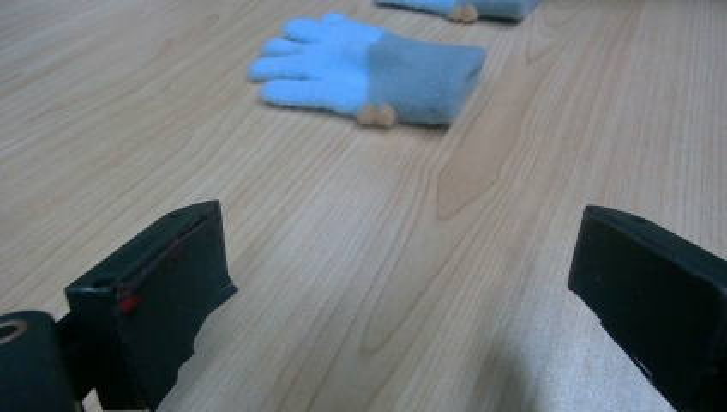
From where this photo was taken, how far away is the spot at (357, 40)? [mm] Return JSON.
Answer:
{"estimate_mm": 209}
What's farther from the viewpoint: the spot at (266, 356) or the spot at (643, 199)? Return JSON.
Answer:
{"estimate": "spot at (643, 199)"}
Which is further into the scene, the spot at (294, 393) or the spot at (31, 93)? Return JSON.
Answer:
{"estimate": "spot at (31, 93)"}
depth from camera for the spot at (0, 148)
[mm] Return JSON.
Answer:
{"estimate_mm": 189}
does the camera sit more than 150 mm from the spot at (355, 388)
Return JSON.
Answer:
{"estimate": false}
How far apart, point to point, are the spot at (266, 356) and the spot at (643, 199)? [mm] Return JSON.
Answer:
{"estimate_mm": 151}
